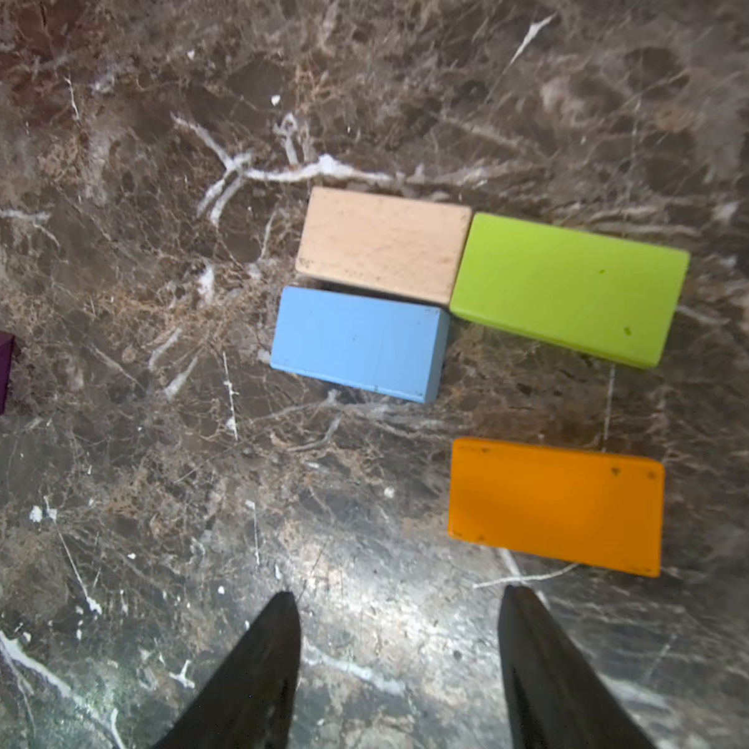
Operator: How far from the camera would you say the bare wood brick at <383, 244> is?
A) 140mm B) 69mm C) 34mm
Robot: A
Operator: What's the remaining forward stroke to the green brick at <570, 288>?
A) 109mm B) 28mm C) 55mm
Robot: C
Operator: Is the gripper more to the left than the orange brick at <558, 507> is?
A) Yes B) No
Robot: A
Operator: Sideways distance, fingertips to the blue brick at <358, 344>?
Robot: Left by 16mm.
Operator: Is the green brick at <570, 288> leftwards compared to the claw?
A) No B) Yes
Robot: A
